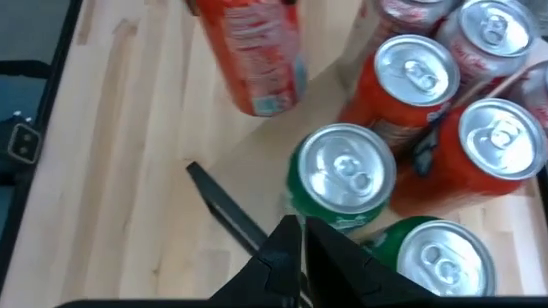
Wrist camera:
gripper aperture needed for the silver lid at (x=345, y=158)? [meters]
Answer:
0.055 m wide.
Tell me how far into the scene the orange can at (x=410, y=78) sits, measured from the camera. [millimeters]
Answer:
203 mm, roughly.
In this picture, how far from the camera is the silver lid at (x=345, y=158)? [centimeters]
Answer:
Estimated at 18.2 cm.
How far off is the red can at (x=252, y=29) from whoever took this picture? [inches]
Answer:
I'd estimate 7.4 in.
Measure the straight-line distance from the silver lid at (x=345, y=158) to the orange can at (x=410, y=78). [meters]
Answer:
About 0.072 m.
